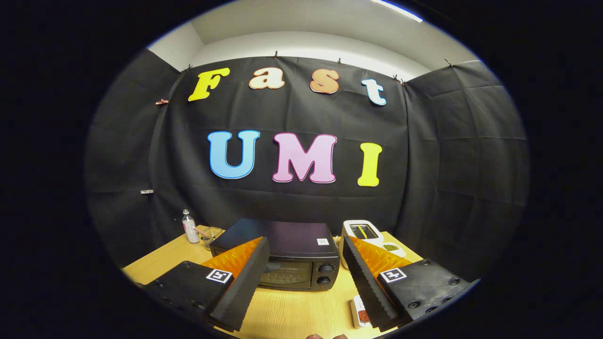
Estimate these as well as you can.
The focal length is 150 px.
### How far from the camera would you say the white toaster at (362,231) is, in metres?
0.512 metres.

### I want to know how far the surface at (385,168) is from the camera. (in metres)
0.950 metres.

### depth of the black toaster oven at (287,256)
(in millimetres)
309 millimetres.

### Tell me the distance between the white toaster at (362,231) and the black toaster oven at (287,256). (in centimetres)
32.3 centimetres.

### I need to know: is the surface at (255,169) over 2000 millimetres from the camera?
Nope.

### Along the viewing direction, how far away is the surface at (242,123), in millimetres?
799 millimetres.

